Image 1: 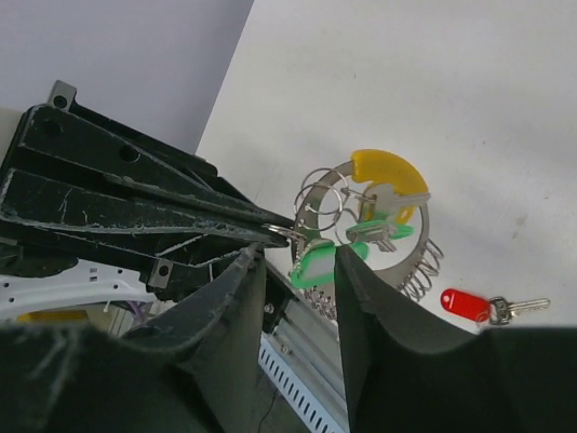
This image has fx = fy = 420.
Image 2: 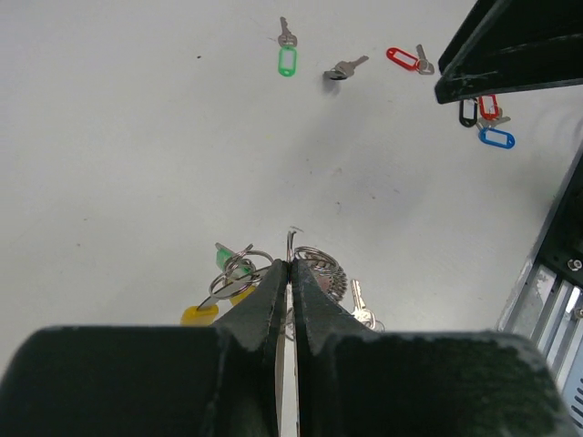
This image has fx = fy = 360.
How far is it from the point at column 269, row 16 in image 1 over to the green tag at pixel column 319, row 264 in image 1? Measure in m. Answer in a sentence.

The direct distance between the point at column 269, row 16 in image 1 and the green tag at pixel column 319, row 264 in image 1 works out to 0.583 m.

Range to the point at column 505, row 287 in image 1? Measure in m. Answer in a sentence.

The point at column 505, row 287 in image 1 is at a depth of 0.363 m.

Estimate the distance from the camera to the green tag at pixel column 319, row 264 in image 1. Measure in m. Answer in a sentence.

From where the picture was taken, the green tag at pixel column 319, row 264 in image 1 is about 0.193 m away.

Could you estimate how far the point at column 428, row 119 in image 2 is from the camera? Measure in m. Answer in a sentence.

By my estimate, the point at column 428, row 119 in image 2 is 0.458 m from the camera.

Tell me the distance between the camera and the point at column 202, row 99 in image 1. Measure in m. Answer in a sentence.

The point at column 202, row 99 in image 1 is at a depth of 0.801 m.

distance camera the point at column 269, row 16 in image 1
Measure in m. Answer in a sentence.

The camera sees the point at column 269, row 16 in image 1 at a depth of 0.663 m.

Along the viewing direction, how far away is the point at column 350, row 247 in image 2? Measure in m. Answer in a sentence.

The camera's distance to the point at column 350, row 247 in image 2 comes out to 0.388 m.

